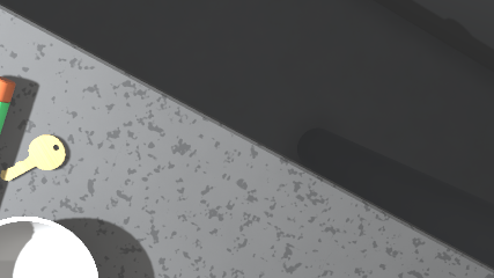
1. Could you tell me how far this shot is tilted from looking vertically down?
around 10°
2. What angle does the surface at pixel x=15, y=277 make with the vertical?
around 90°
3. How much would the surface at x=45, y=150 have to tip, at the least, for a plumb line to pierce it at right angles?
around 0°
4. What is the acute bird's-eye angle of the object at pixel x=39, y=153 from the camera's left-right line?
around 19°
